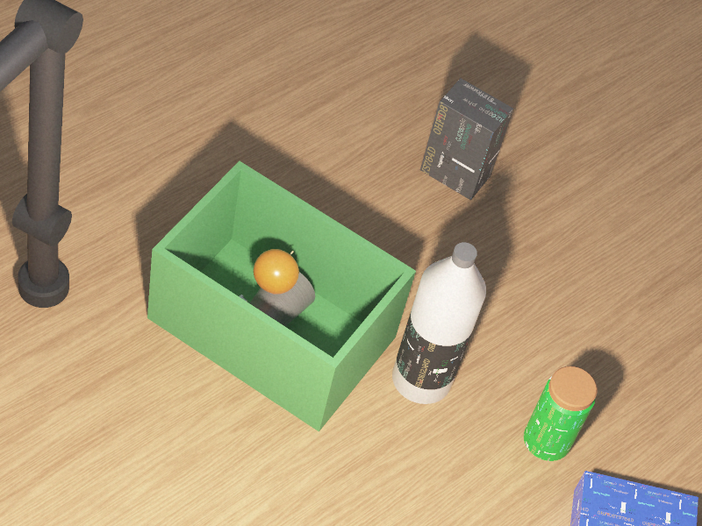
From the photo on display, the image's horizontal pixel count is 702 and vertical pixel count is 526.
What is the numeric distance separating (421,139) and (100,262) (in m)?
0.565

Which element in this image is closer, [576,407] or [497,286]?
[576,407]

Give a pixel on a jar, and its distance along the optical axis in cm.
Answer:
(560, 413), 210.7 cm

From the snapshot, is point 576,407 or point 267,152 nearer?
point 576,407

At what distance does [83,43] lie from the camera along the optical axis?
100.09 inches

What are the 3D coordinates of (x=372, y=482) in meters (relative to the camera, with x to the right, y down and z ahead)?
(0.029, 0.301, 2.154)

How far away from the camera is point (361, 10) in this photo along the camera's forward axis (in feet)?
8.777

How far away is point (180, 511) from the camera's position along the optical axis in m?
2.088

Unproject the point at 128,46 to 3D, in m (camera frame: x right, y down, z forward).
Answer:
(-0.360, -0.351, 2.552)

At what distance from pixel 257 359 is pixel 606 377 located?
1.733ft

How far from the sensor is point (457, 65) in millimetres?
2633

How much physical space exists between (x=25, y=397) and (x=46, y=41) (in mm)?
555

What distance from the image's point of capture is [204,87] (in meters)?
2.525

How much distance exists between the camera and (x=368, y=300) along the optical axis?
7.396 ft

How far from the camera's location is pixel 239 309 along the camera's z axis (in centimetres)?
209.3

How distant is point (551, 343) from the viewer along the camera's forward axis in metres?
2.332

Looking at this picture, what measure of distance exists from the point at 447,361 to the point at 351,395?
0.162 meters

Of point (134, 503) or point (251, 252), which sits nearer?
point (134, 503)
